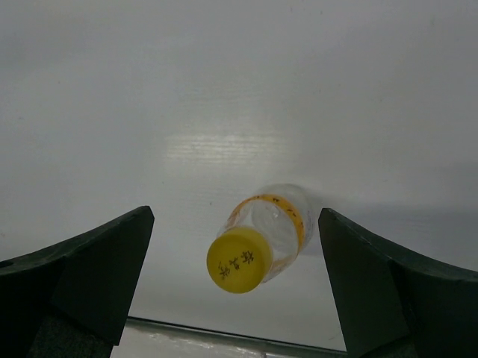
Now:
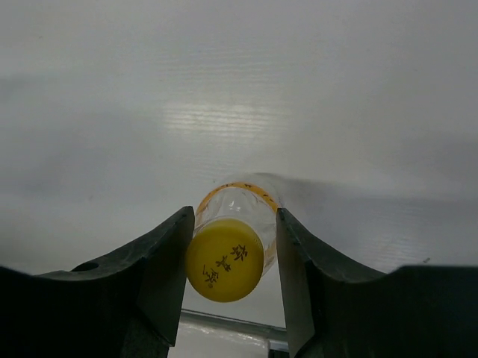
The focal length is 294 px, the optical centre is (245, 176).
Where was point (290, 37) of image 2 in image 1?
[273, 76]
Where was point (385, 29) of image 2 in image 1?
[354, 67]
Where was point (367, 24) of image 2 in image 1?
[339, 63]
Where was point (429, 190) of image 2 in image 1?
[403, 205]
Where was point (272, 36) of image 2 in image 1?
[258, 76]
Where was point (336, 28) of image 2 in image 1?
[313, 67]
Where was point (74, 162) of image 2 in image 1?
[85, 190]
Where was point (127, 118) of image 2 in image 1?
[133, 150]
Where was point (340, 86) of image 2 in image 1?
[319, 116]
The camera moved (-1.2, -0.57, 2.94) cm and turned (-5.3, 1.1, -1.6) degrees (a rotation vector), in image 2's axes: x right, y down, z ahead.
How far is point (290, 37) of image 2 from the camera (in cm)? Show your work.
In image 1: (273, 76)
Lens distortion: small
Corrected for the turn = (273, 76) rotated by (5.3, -1.1, 1.6) degrees = (272, 46)
Disparity in x = 272 - 290 = -18 px
Pixels from centre = 272 - 245 = 27 px
Depth = (focal length · move right - pixels from centre · move ahead) / disparity = (294 · (-1.2) - 27 · 2.94) / (-18) = (-352.8 - 79.38) / (-18) = -432.18 / (-18) = 24.0 cm
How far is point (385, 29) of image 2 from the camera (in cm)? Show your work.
In image 1: (354, 67)
Lens distortion: small
Corrected for the turn = (354, 67) rotated by (5.3, -1.1, 1.6) degrees = (355, 39)
Disparity in x = 355 - 385 = -30 px
Pixels from centre = 355 - 245 = 110 px
Depth = (focal length · move right - pixels from centre · move ahead) / disparity = (294 · (-1.2) - 110 · 2.94) / (-30) = (-352.8 - 323.4) / (-30) = -676.2 / (-30) = 22.5 cm
